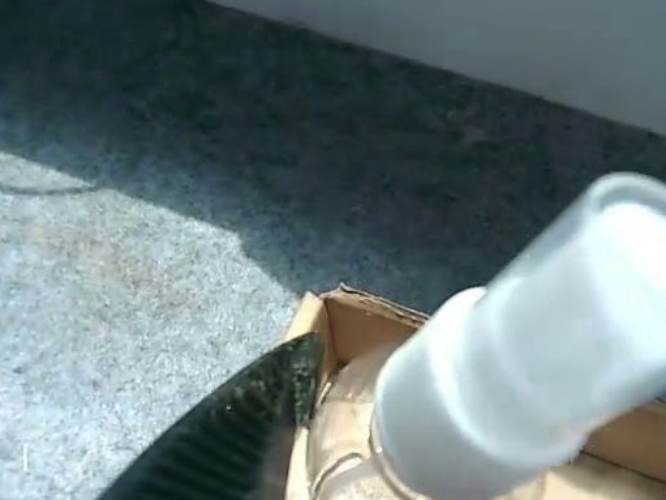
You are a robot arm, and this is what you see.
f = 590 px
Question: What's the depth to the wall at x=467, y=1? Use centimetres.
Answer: about 23.3 centimetres

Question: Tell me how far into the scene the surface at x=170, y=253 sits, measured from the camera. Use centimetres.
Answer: about 21.5 centimetres

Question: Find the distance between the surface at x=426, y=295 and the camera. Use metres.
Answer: about 0.205 metres

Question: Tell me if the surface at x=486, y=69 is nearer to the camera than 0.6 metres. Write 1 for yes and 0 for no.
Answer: 1

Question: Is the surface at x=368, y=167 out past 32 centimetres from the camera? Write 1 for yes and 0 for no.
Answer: 0

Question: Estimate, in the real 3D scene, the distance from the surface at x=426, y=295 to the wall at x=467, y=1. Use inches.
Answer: about 4.8 inches

